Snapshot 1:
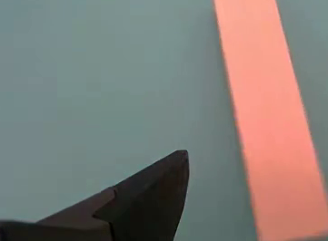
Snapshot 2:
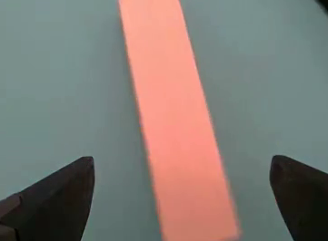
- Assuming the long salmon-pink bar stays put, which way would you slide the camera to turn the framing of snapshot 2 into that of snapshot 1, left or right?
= left
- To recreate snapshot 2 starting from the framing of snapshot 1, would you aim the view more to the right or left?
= right
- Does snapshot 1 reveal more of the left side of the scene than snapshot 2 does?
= yes
